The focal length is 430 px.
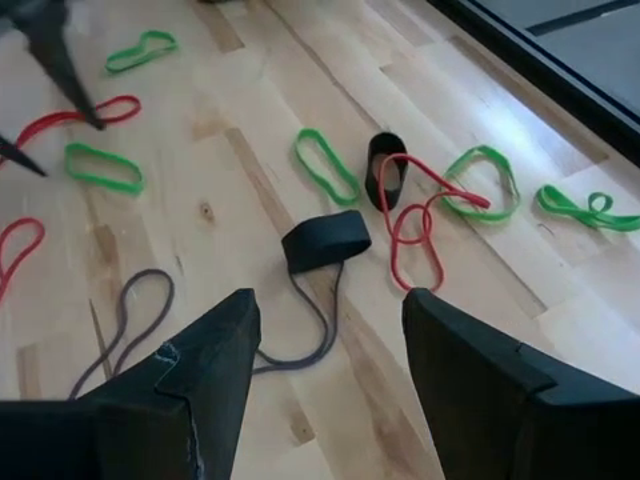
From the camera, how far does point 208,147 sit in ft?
1.029

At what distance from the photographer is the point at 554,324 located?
23.8 centimetres

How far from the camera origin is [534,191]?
289 mm

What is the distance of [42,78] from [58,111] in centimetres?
5.5

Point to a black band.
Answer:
(326,240)

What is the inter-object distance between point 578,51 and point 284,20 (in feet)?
5.699

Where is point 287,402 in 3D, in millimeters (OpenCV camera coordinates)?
(-16, 80, 214)

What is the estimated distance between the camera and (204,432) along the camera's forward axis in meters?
0.062

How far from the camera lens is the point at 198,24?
0.406 metres

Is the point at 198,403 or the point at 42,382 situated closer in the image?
the point at 198,403

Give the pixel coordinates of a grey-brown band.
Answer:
(139, 322)

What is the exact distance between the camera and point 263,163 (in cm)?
30.5

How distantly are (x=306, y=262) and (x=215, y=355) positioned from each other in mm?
174

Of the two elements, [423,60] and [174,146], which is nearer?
[174,146]

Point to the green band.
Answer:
(102,167)

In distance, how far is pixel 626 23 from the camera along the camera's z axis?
180.7 cm

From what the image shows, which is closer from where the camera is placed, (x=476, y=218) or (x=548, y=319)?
(x=548, y=319)

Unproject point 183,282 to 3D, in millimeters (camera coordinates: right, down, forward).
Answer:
(-81, 25, 252)

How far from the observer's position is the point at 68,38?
15.69 inches

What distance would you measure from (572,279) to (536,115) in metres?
0.139
